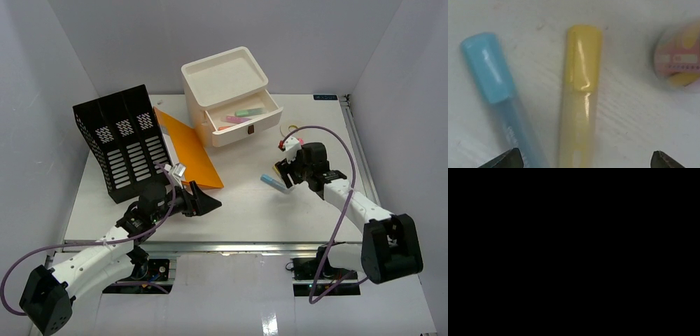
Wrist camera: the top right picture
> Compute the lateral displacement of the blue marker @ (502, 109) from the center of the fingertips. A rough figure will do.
Left by 5 centimetres.
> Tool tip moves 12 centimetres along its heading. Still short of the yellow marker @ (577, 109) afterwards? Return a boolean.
False
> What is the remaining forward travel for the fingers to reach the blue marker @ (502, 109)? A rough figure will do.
Approx. 5 centimetres.
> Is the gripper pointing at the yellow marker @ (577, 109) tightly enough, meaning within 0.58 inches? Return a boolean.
False
